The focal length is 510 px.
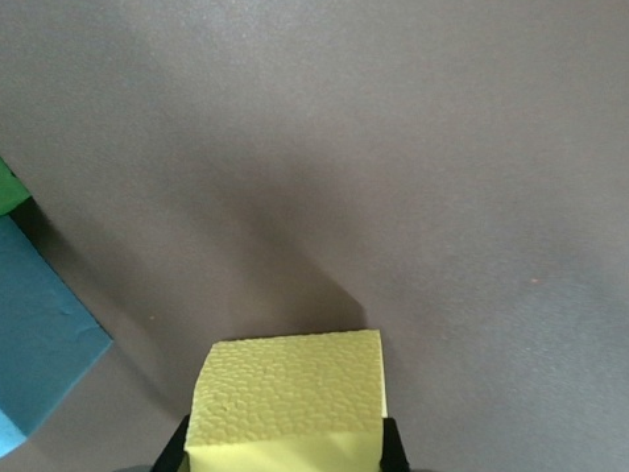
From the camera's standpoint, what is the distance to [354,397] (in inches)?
5.48

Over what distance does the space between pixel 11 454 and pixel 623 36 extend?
0.908 feet

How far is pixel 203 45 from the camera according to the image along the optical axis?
0.166 m

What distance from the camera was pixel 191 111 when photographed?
17.1 cm

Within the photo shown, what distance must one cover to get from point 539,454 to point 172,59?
0.204 metres

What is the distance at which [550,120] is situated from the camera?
16.8 cm

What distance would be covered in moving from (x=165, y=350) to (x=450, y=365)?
0.109 meters

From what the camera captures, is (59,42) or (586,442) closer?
(59,42)

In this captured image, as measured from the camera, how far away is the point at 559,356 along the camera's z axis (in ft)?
0.624

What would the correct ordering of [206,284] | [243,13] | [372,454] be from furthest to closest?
[206,284], [243,13], [372,454]

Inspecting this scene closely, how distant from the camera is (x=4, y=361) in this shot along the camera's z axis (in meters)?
0.144

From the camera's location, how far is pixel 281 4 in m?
0.162

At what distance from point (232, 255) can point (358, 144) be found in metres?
0.059

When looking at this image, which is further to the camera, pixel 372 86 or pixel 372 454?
pixel 372 86

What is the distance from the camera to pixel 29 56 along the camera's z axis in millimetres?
168

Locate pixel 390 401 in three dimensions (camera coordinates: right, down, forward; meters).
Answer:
(0.030, 0.065, 0.197)

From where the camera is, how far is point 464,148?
172 mm

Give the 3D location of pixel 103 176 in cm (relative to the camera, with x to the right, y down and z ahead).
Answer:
(-7.2, -2.0, 17.7)

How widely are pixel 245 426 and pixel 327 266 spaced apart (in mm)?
69

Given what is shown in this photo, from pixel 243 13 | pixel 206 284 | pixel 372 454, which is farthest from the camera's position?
pixel 206 284

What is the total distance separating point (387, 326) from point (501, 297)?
43mm

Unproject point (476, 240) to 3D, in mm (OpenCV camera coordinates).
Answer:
(57, 2, 180)

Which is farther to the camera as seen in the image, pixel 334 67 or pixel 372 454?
pixel 334 67
